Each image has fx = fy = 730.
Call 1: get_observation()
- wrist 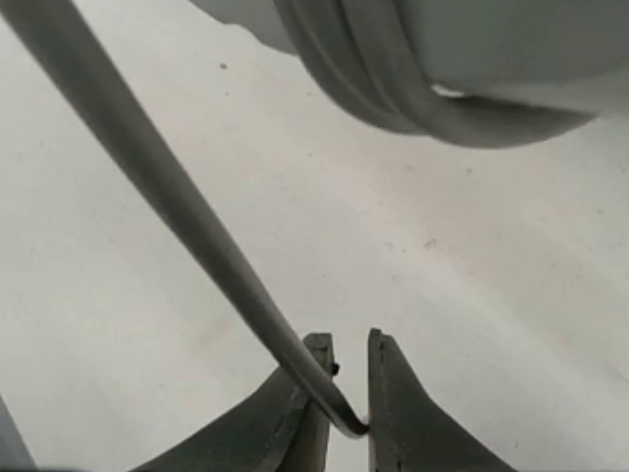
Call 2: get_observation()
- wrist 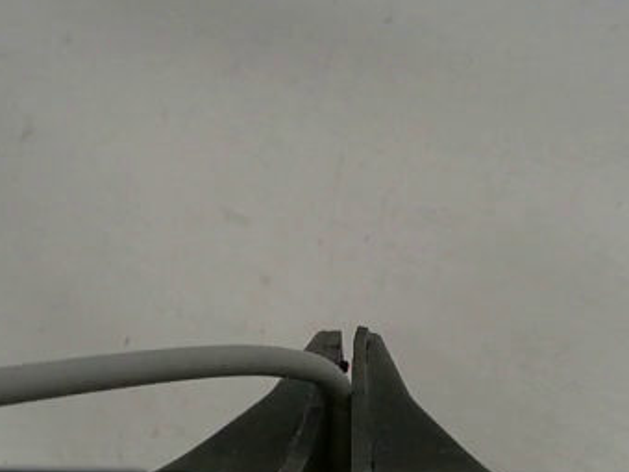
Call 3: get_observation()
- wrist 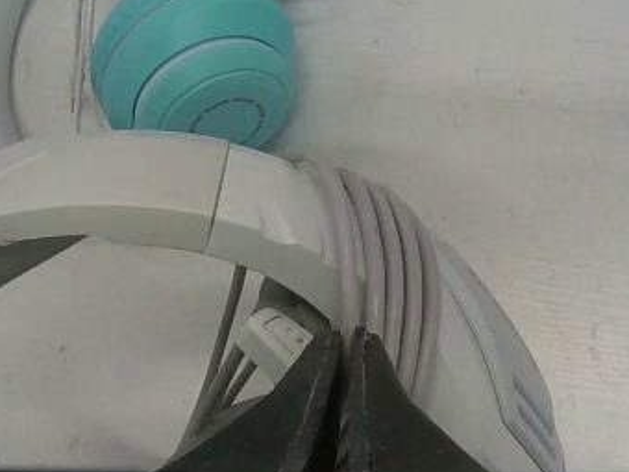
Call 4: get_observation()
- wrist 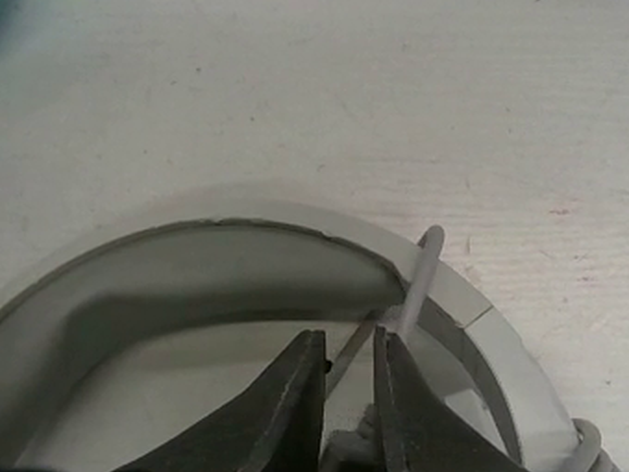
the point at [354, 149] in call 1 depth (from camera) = 15.3 inches.
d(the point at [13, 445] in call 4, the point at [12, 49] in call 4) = 5.1 inches.
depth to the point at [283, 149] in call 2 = 9.1 inches.
